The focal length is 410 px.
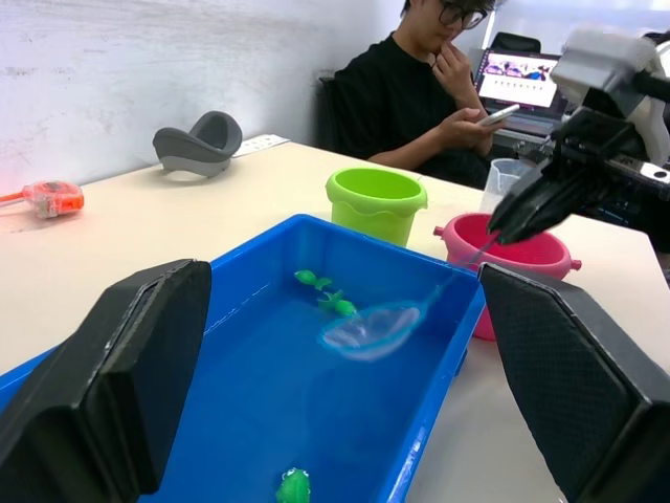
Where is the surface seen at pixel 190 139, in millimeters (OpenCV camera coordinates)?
(-205, -157, 581)

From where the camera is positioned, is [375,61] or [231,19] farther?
[375,61]

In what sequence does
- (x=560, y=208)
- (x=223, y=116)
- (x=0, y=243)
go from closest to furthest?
(x=560, y=208)
(x=0, y=243)
(x=223, y=116)

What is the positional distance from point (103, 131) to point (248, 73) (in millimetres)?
331

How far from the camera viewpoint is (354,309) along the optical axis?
35.7 cm

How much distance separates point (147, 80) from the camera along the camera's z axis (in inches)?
24.37

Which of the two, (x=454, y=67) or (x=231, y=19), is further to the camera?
(x=454, y=67)

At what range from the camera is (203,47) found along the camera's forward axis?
69.6 centimetres

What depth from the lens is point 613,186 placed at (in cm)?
25.5

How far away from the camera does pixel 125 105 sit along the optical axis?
0.601 metres

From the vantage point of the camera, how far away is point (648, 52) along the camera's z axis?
19.8cm

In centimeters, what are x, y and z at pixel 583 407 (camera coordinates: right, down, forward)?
(3.8, 2.4, 6.2)

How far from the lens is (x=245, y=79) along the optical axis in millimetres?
807

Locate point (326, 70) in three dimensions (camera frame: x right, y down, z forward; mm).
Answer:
(-21, -456, 1040)

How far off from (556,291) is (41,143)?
24.52 inches

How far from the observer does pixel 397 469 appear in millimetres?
167

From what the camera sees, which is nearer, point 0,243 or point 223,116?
point 0,243

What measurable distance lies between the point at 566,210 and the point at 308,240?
20.9 cm

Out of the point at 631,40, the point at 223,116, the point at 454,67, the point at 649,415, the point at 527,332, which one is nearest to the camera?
the point at 649,415

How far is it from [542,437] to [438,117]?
105.1cm

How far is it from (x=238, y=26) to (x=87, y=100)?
1.080 feet

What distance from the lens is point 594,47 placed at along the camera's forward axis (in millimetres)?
205

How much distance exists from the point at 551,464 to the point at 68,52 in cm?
64.4
